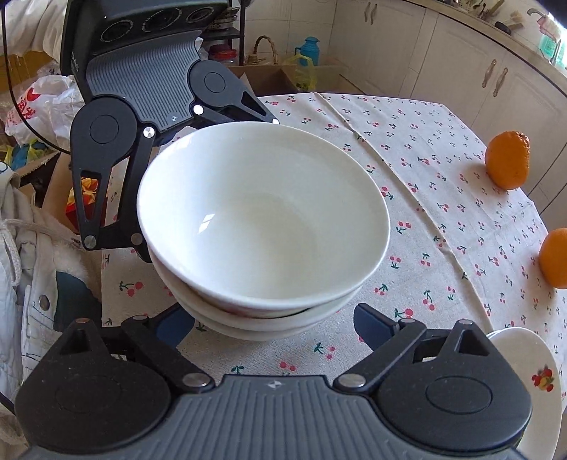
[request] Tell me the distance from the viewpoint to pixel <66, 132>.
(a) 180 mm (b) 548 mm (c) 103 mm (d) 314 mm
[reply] b
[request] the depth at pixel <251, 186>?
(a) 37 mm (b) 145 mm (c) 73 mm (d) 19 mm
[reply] b
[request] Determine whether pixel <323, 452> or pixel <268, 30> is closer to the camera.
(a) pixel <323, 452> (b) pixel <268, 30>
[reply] a
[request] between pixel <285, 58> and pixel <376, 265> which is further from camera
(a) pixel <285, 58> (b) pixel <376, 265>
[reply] a
